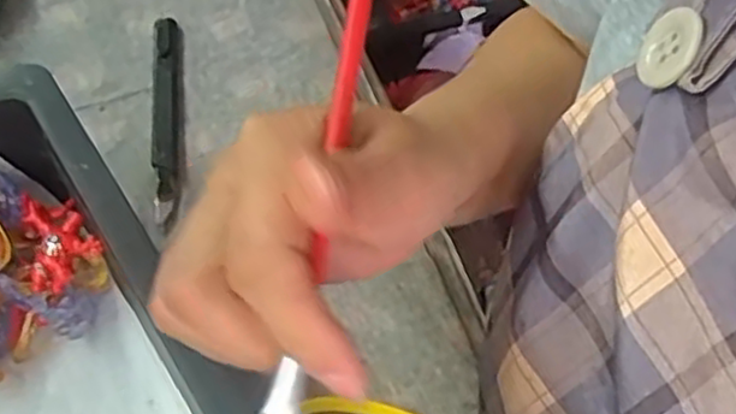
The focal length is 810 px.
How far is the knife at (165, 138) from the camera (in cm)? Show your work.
Edge pixels: (168, 18), (167, 232)
Physical span across the line of sight ≈ 13.0 cm
Apparent span = √((168 − 167)² + (232 − 18)²) = 214 px
Distance = focal length × physical span / apparent span = 810 × 13.0 / 214 = 49.2 cm
